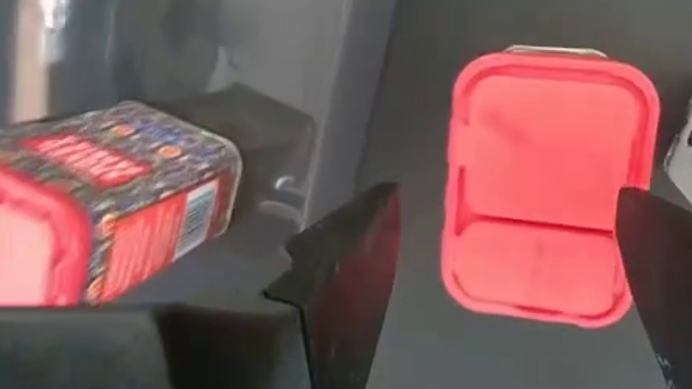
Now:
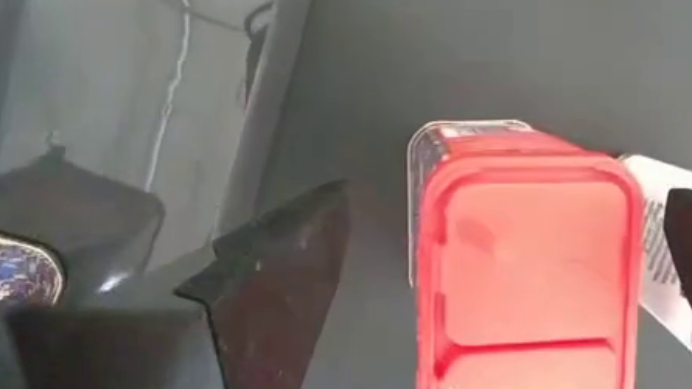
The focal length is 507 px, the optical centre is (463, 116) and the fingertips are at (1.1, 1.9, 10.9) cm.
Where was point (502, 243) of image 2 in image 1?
[519, 131]
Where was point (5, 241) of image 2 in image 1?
[207, 134]
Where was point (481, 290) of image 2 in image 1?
[498, 168]
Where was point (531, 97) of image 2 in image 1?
[630, 25]
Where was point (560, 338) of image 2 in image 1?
[566, 223]
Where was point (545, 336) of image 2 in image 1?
[552, 219]
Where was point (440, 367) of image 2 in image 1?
[459, 228]
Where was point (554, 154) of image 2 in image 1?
[575, 58]
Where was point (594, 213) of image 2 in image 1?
[606, 114]
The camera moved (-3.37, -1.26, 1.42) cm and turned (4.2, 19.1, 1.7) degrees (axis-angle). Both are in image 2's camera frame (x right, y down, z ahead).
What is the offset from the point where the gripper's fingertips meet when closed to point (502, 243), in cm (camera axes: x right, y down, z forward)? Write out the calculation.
Same point in image 1: (519, 131)
Lens distortion: small
With the camera's turn undone = (519, 131) rotated by (-4.2, -19.1, -1.7) degrees = (349, 170)
Disparity in x = 349 - 502 = -153 px
Pixels from centre = 349 - 463 = -114 px
Depth = (focal length * move right - pixels from centre * move ahead) / disparity = (507 * (-3.37) - (-114) * 1.42) / (-153) = (-1708.59 - (-161.88)) / (-153) = -1546.71 / (-153) = 10.1 cm
Right of the camera = (x - centre x) * depth / focal length = (502 - 463) * 10.1 / 507 = 0.8 cm
Down from the camera = (y - centre y) * depth / focal length = (243 - 116) * 10.1 / 507 = 2.5 cm
Offset = (right, down, depth) - fingertips = (0.8, 2.5, 10.1) - (1.1, 1.9, 10.9) = (-0.3, 0.6, -0.8) cm
Is that point where the fingertips would close? yes
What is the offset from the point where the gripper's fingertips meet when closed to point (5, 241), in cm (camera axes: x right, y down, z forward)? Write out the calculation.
Same point in image 1: (207, 134)
Lens distortion: small
With the camera's turn undone = (207, 134) rotated by (-4.2, -19.1, -1.7) degrees = (-62, 195)
Disparity in x = -62 - 5 = -67 px
Pixels from centre = -62 - 463 = -525 px
Depth = (focal length * move right - pixels from centre * move ahead) / disparity = (507 * (-3.37) - (-525) * 1.42) / (-67) = (-1708.59 - (-745.5)) / (-67) = -963.09 / (-67) = 14.4 cm
Right of the camera ~ -13.2 cm
Down from the camera ~ 3.6 cm
Offset = (right, down, depth) - fingertips = (-13.2, 3.6, 14.4) - (1.1, 1.9, 10.9) = (-14.3, 1.7, 3.5) cm
Is that point where the fingertips would close? no
